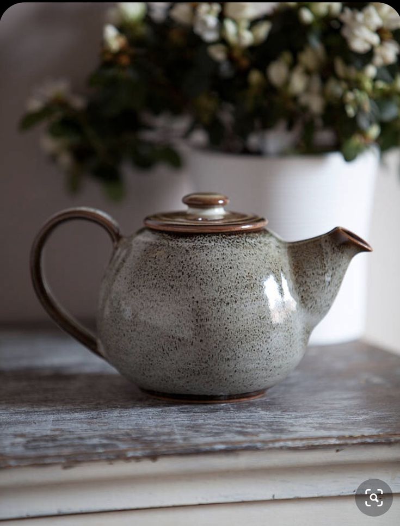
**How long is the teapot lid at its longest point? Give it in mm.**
81 mm.

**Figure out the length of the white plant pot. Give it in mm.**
196 mm.

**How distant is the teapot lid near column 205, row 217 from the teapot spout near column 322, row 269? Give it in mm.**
86 mm.

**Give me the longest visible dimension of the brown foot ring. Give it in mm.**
80 mm.

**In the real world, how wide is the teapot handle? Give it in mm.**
61 mm.

